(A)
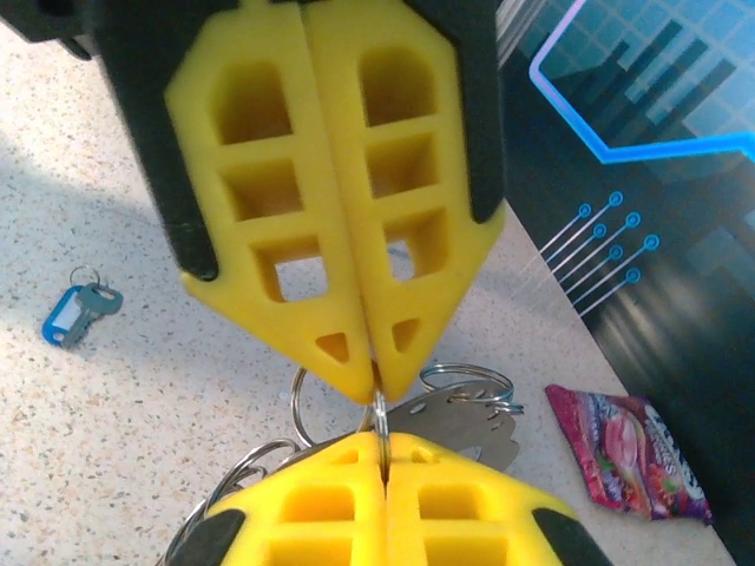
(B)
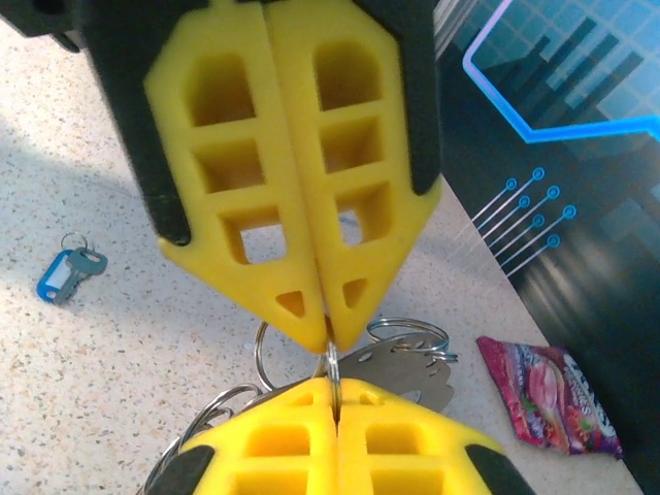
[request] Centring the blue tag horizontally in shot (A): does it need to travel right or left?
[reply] right
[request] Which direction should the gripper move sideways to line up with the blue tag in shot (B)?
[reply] left
